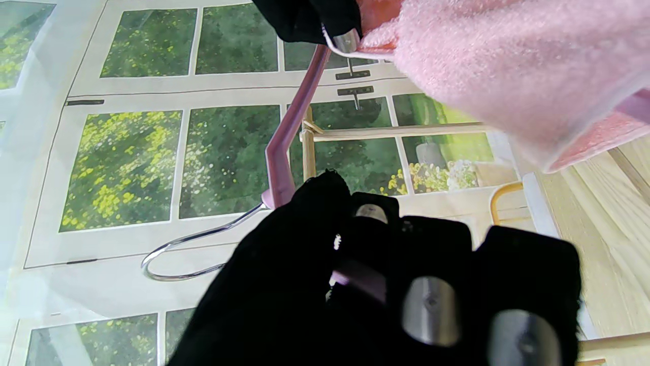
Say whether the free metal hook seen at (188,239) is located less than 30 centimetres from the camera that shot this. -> No.
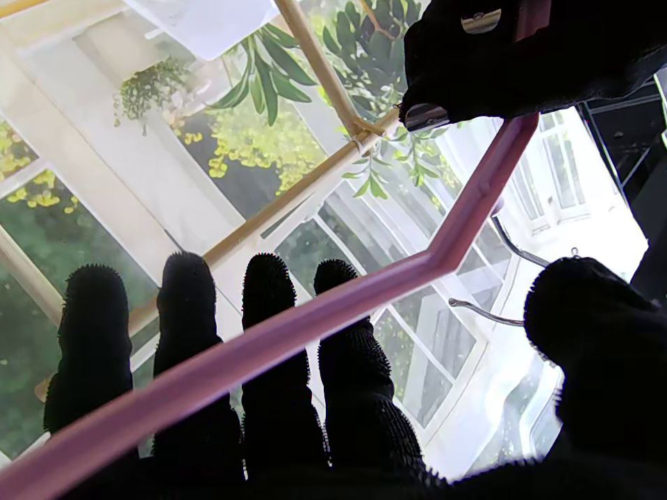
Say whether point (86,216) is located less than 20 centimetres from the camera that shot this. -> No.
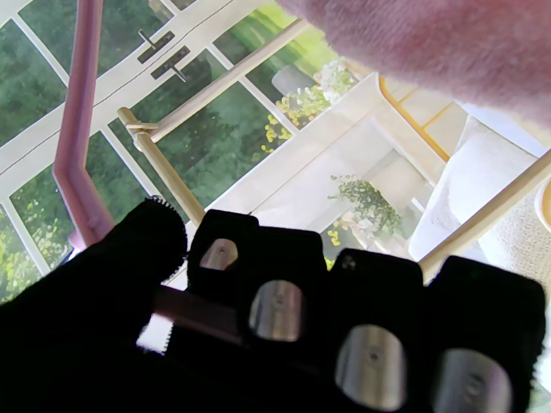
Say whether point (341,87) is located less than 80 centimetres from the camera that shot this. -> Yes.
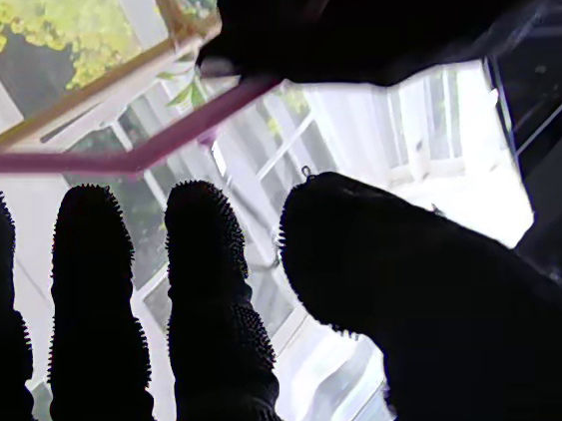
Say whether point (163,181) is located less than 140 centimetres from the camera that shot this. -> Yes.
